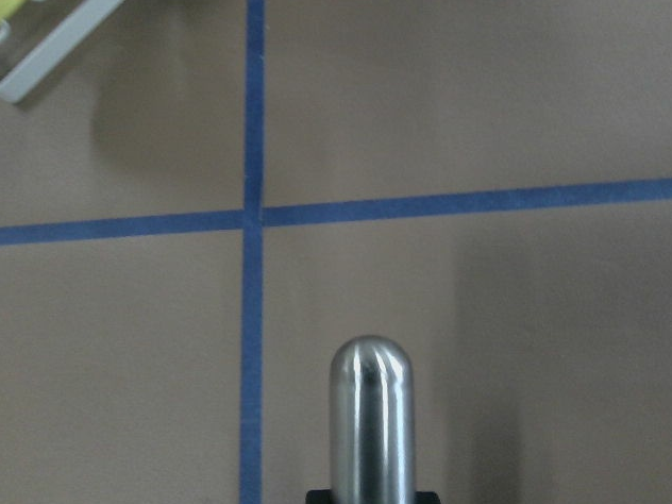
1. Are the camera and the point at [599, 143] separated by more than 5 inches? Write 1 for yes and 0 for no.
1
2. Determine whether the point at [23, 374] is located at a distance greater than 5 inches from the camera. Write 1 for yes and 0 for no.
1
3. Range to the point at [36, 145]?
Its depth is about 10.4 inches.
4. What's the distance from my viewpoint to the point at [564, 341]?
8.1 inches, roughly.
5. Which one is more in the foreground, the point at [80, 236] or the point at [645, 154]?
Going with the point at [645, 154].
